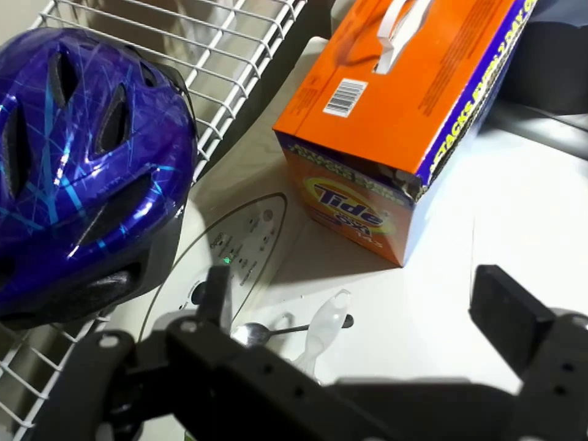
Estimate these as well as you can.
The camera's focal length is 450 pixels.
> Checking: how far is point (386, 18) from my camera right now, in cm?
42.5cm
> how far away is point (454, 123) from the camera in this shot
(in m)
0.379m
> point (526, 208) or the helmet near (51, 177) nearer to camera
the helmet near (51, 177)
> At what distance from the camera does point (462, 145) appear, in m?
0.700m
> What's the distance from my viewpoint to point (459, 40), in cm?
39.6cm
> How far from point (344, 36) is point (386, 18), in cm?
4.8cm
